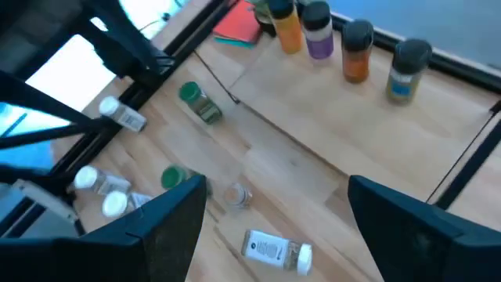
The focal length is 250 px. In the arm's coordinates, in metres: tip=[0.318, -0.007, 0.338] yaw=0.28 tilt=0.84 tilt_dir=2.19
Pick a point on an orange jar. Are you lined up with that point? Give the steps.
Orange jar: at (286, 23)
Spot straight below the gripper: (336, 237)
Gap right in the image ≈ -0.035 m
Gap up in the image ≈ 0.352 m
Image right, in the arm's axes = (cos(yaw), sin(yaw)) = (cos(0.28), sin(0.28)) = (0.961, 0.276)
Image up, in the arm's axes = (-sin(yaw), cos(yaw)) = (-0.276, 0.961)
Move = gap right × image right + gap up × image up = -0.035 × (0.961, 0.276) + 0.352 × (-0.276, 0.961) = (-0.131, 0.329) m
Target = tip + move = (0.318, -0.007) + (-0.131, 0.329) = (0.187, 0.322) m
Distance to move = √((-0.131)² + 0.329²) = 0.354 m
Lined up (within 0.02 m)? 0.354 ≥ 0.02, so no
